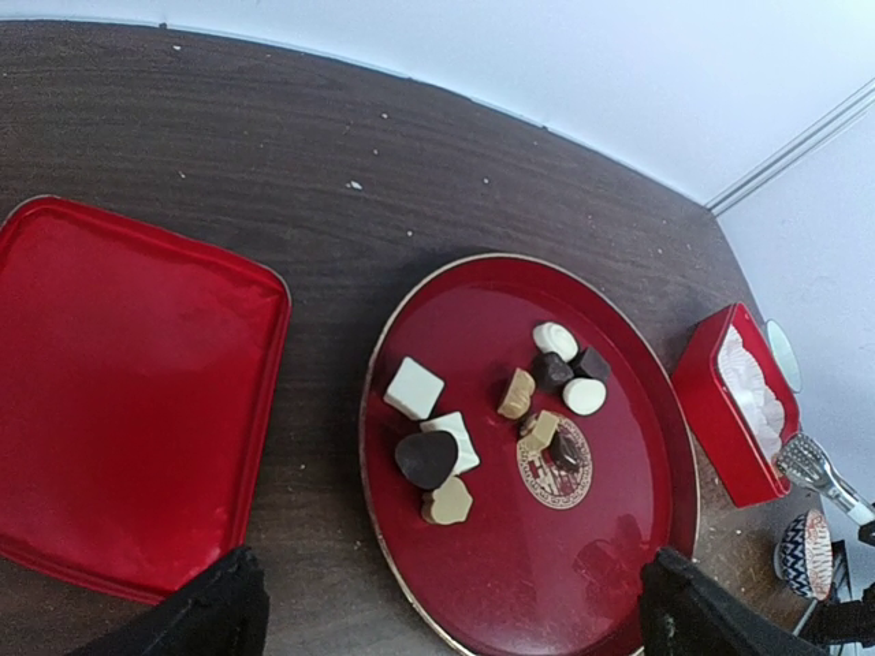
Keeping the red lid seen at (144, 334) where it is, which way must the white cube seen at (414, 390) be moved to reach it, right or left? Left.
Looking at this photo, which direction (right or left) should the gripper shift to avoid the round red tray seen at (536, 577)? Left.
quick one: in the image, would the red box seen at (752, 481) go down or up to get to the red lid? Up.
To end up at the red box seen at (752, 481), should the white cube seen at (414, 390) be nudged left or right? Right.
